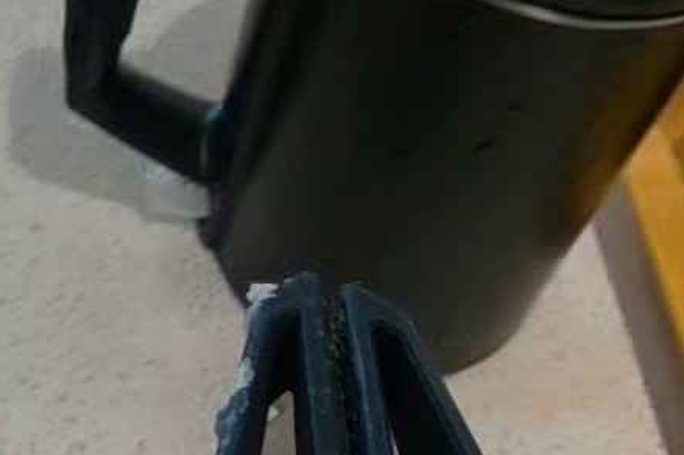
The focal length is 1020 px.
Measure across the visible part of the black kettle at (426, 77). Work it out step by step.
Actual span: about 17.5 cm
Edge pixels: (67, 77), (680, 77)
Span in pixels = 680 - 67 = 613 px
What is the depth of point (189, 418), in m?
0.36
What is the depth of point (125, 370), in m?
0.37
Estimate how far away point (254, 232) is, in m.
0.35
